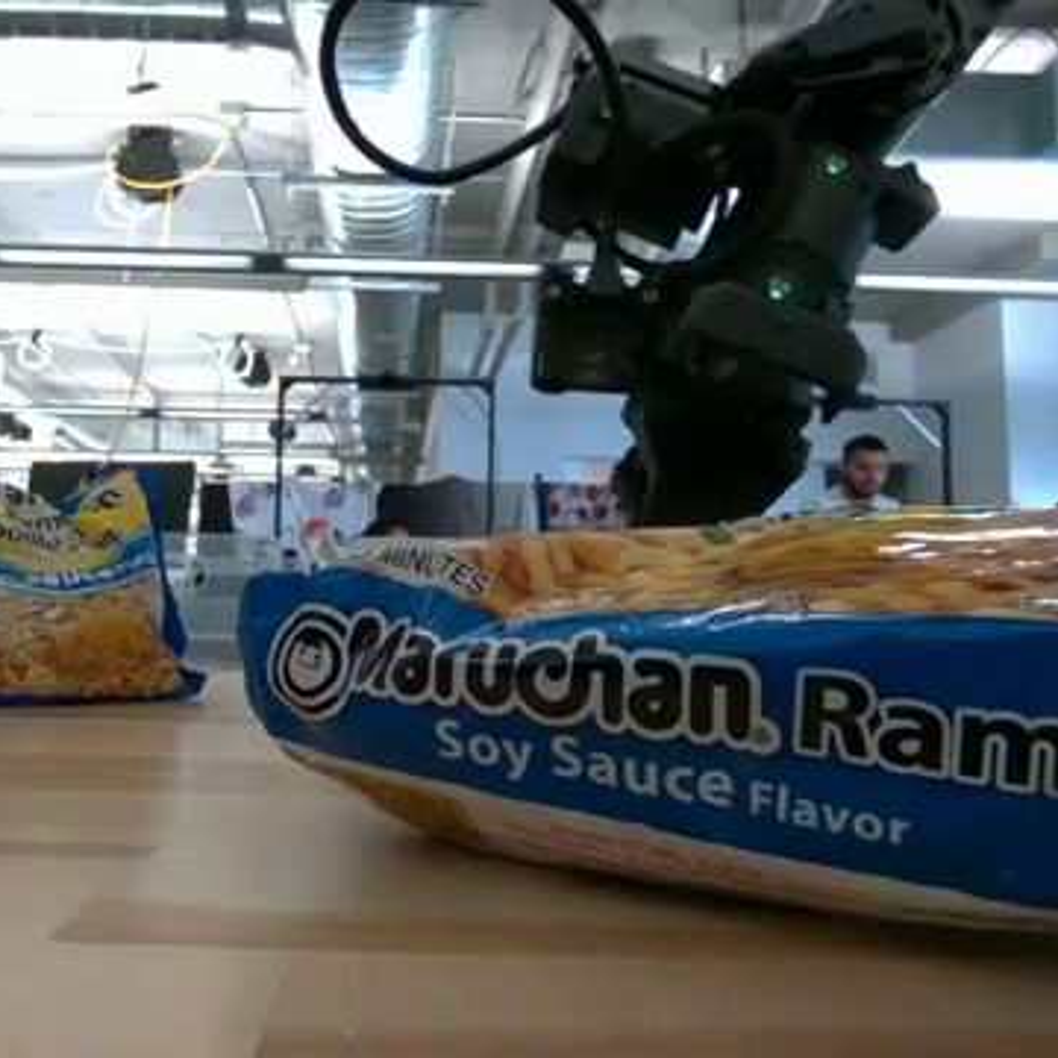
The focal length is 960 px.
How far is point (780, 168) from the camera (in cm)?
37.7
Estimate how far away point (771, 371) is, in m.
0.287
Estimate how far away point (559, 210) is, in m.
0.406
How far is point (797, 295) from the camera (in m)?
0.361
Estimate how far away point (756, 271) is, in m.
0.365
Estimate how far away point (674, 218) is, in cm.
38.4
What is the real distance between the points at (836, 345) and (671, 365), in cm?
4.8
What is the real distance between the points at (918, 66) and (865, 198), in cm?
5.2
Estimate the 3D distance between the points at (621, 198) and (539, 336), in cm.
6.9
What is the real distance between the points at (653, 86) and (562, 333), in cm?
12.0
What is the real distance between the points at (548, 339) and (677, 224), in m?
0.084
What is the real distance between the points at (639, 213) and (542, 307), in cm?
6.4
